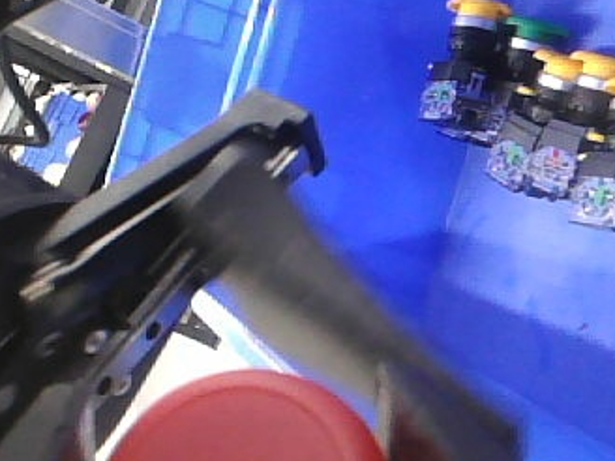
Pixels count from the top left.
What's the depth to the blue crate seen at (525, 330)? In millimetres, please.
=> I'd say 482 millimetres.
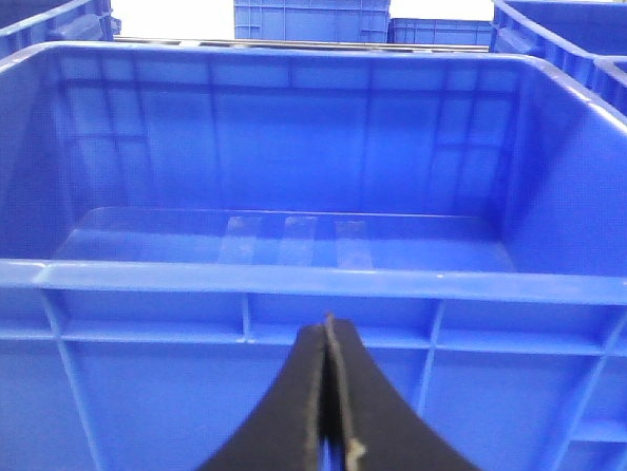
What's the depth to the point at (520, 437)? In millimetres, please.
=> I'd say 214 millimetres.
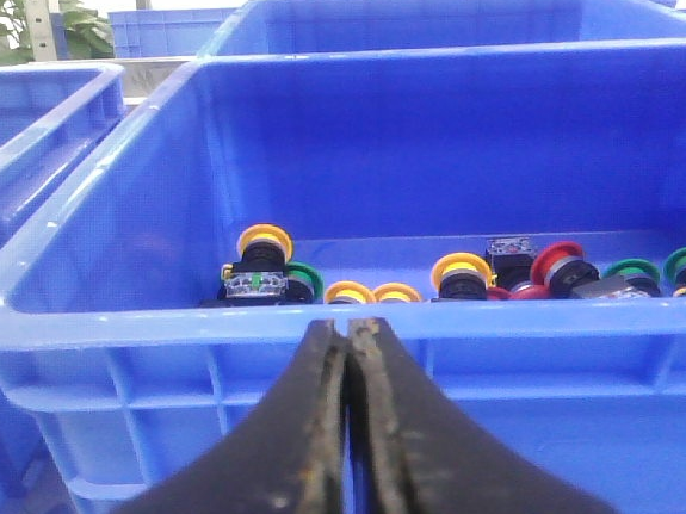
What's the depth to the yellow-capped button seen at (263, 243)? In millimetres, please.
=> I'd say 394 millimetres.
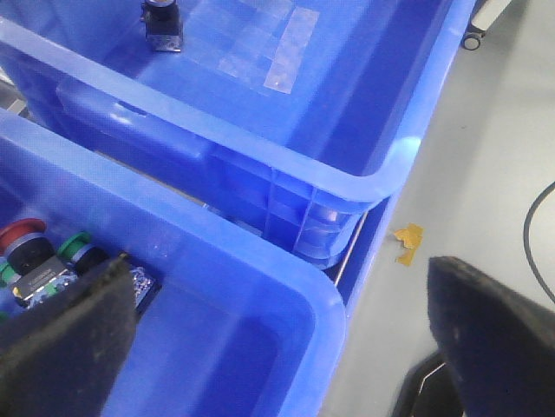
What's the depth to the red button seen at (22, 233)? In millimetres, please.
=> I'd say 301 millimetres.
